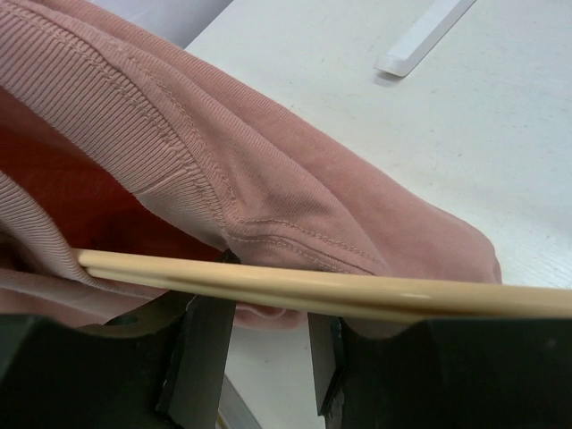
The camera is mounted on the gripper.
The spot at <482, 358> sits 32 mm from the camera.
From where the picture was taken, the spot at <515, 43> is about 353 mm away.
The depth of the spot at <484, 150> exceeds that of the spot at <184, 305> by 226 mm.
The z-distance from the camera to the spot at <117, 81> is 90 mm.
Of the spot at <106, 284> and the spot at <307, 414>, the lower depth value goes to the spot at <106, 284>.
